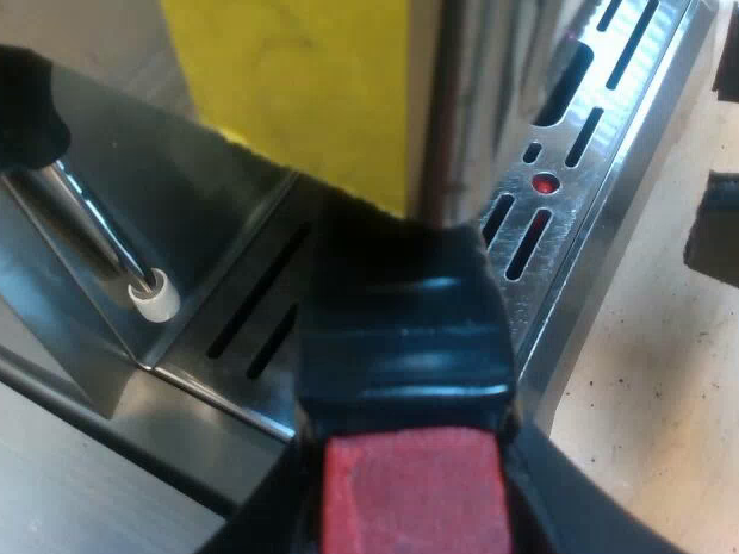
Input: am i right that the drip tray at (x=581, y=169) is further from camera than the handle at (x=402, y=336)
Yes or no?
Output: Yes
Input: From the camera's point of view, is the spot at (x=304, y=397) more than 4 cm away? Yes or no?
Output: Yes
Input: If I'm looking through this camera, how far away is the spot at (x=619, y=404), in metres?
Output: About 0.301 m
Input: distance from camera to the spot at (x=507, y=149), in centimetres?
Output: About 7.2 cm
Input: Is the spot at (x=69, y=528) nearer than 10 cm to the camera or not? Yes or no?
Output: No
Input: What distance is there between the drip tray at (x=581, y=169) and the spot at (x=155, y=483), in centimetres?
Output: About 19.9 cm
